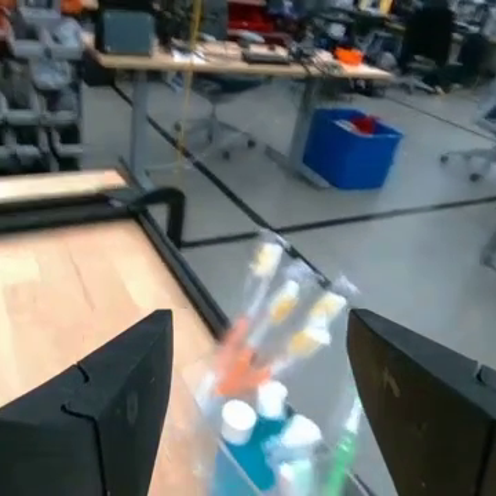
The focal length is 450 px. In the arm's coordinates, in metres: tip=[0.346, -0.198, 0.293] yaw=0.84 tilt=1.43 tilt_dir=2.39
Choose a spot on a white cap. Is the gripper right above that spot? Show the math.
White cap: at (237, 414)
Where the gripper would land: below the picture
Gap right in the picture ~ 0.031 m
Gap up in the picture ~ 0.136 m
Picture right, in the arm's axes = (cos(yaw), sin(yaw)) = (cos(0.84), sin(0.84)) = (0.667, 0.745)
Picture up, in the arm's axes = (-sin(yaw), cos(yaw)) = (-0.745, 0.667)
Move = gap right * picture right + gap up * picture up = 0.031 * (0.667, 0.745) + 0.136 * (-0.745, 0.667) = (-0.081, 0.114) m
Target = tip + move = (0.346, -0.198) + (-0.081, 0.114) = (0.265, -0.084) m
Length of the move = sqrt((-0.081)**2 + 0.114**2) = 0.140 m
Lined up (within 0.02 m)? 0.140 >= 0.02, so no
